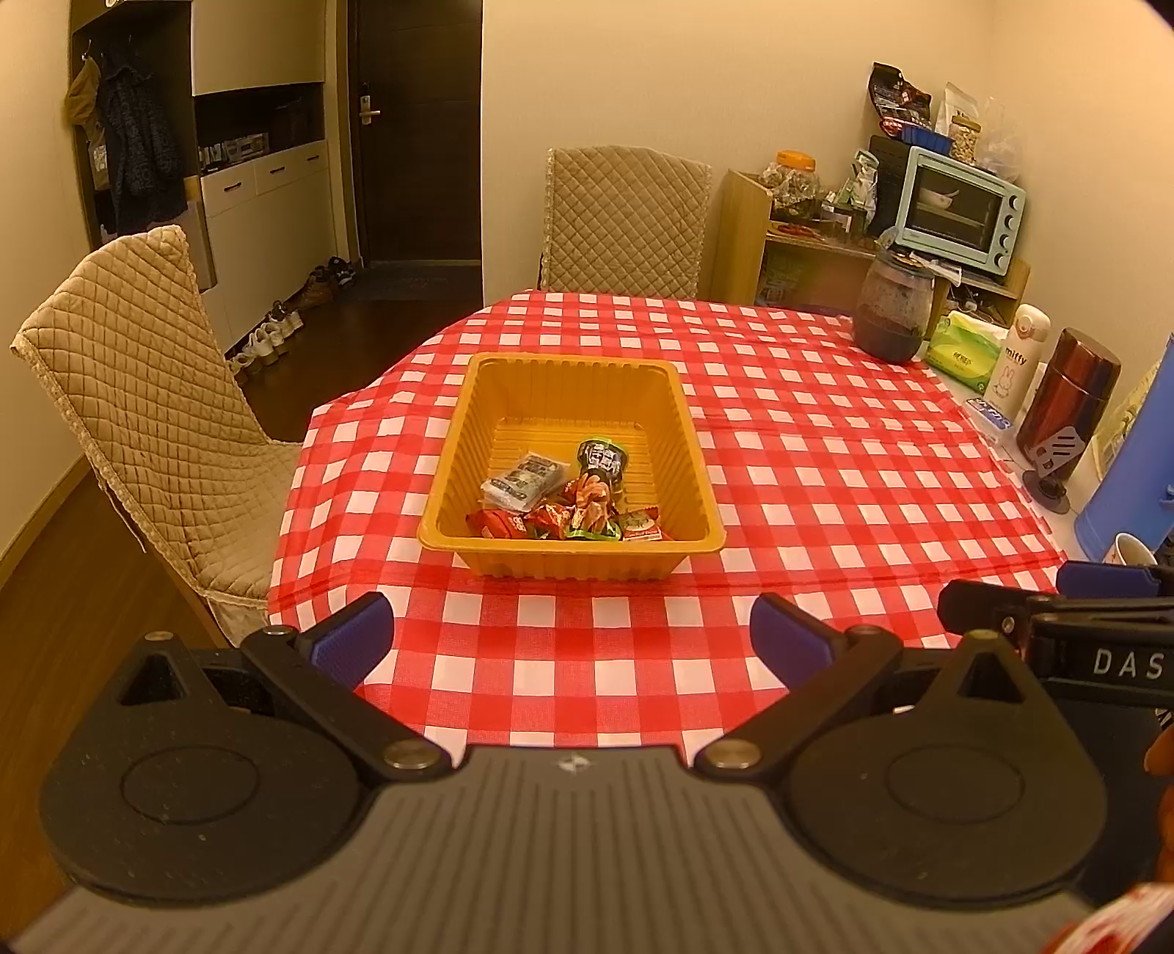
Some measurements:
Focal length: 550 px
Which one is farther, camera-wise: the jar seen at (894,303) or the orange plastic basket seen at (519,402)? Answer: jar
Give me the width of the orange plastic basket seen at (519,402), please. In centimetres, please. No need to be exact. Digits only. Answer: 21
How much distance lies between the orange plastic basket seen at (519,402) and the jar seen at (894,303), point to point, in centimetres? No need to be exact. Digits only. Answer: 61
